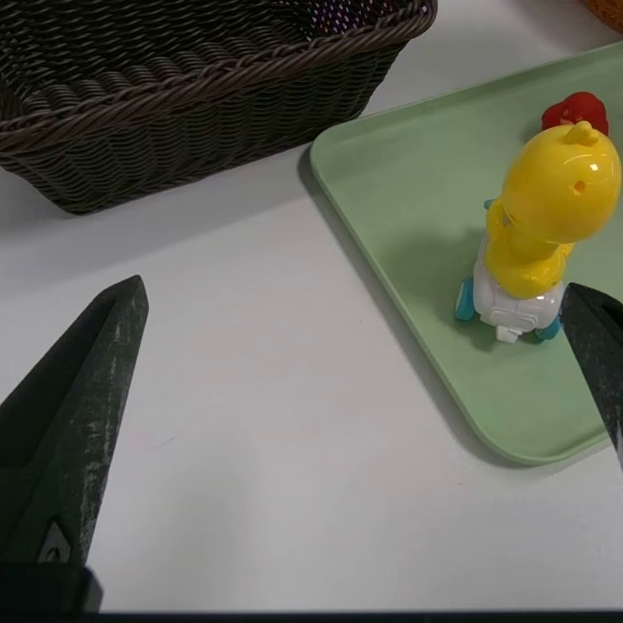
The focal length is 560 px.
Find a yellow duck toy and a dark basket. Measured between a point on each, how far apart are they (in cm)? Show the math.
Yellow duck toy: pixel (549, 210), depth ≈ 24.6 cm
Dark basket: pixel (119, 96), depth ≈ 28.4 cm
Offset in the image plane ≈ 21.4 cm
Depth offset = 28.4 - 24.6 = 3.8 cm
Distance = √(offset in the image plane² + depth offset²) = √(21.4² + 3.8²) = 21.7 cm
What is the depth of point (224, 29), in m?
0.458
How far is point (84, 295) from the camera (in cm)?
34.0
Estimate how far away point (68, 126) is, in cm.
27.7
